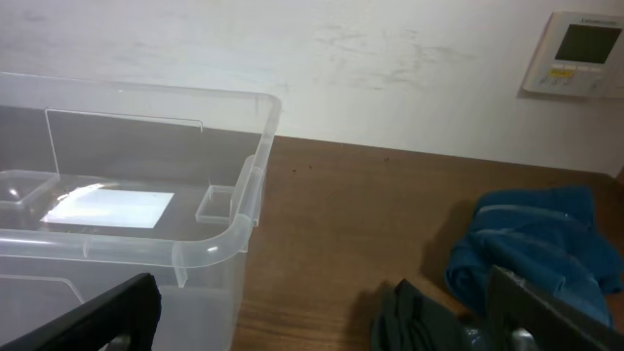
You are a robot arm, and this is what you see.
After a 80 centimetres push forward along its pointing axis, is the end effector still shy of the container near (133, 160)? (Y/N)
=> N
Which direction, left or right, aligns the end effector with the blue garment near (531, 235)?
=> right
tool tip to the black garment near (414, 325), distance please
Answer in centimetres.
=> 18.2 centimetres
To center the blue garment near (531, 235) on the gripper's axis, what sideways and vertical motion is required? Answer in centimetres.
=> 22.0 centimetres to the right and 11.3 centimetres down
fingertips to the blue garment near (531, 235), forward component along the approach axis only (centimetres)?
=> 18.8 centimetres
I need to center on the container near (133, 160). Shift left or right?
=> left
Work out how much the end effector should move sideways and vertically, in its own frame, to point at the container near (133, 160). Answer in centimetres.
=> 23.7 centimetres to the left and 8.6 centimetres down
